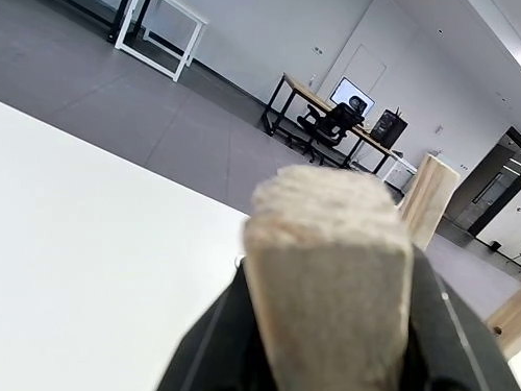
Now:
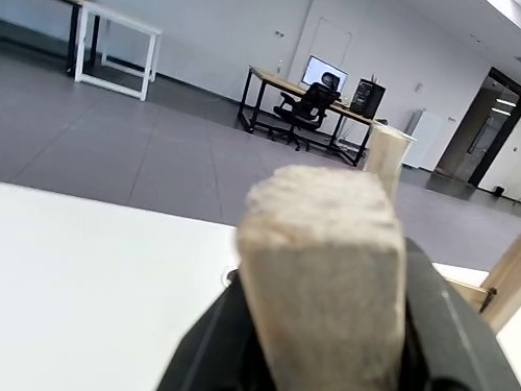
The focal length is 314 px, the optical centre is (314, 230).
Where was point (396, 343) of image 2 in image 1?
on the gripper
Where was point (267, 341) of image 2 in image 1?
on the gripper
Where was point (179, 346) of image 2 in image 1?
on the gripper
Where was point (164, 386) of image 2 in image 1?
on the gripper
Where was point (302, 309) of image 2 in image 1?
moved
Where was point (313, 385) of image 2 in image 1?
on the gripper
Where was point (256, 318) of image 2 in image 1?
on the gripper
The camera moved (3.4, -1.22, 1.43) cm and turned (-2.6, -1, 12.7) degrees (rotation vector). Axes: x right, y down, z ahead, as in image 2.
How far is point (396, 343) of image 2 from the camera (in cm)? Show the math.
Same point in image 1: it moves with the camera, so can't triangulate
Depth ≈ 5.7 cm
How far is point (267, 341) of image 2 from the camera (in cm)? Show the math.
Same point in image 1: it moves with the camera, so can't triangulate
Depth ≈ 5.8 cm
